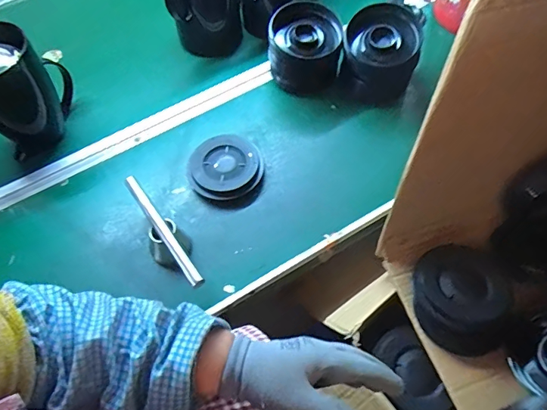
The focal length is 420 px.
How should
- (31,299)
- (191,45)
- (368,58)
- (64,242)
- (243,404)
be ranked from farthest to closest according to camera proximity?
(191,45) > (368,58) > (64,242) > (243,404) > (31,299)

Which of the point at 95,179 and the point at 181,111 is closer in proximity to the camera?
the point at 95,179

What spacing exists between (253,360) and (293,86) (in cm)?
54.8

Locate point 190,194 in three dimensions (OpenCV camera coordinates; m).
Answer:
(-0.136, -0.017, 0.685)

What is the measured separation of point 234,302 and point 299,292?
0.724 ft

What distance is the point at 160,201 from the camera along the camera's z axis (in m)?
0.69

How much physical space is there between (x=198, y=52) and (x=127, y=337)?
67.5 cm

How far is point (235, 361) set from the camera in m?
0.38

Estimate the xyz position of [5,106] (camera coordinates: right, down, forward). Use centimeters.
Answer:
(-44.7, -16.5, 69.0)

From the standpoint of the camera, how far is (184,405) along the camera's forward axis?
0.36 meters

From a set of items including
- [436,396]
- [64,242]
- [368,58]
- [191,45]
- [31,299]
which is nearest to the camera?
[31,299]

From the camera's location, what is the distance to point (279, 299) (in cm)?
78.5

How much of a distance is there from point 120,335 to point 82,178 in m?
0.42

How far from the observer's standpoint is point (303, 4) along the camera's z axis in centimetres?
74.2

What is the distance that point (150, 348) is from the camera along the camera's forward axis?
35.9 centimetres

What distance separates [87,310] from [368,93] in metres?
0.58

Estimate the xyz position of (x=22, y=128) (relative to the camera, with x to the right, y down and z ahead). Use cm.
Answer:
(-42.7, -13.0, 70.4)

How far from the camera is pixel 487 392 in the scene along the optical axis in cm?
55.2

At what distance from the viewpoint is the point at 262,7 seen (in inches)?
32.91

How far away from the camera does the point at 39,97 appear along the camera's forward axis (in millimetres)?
710

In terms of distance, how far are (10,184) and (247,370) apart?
546mm

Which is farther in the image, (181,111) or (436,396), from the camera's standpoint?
(181,111)

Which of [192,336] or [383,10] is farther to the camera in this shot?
[383,10]
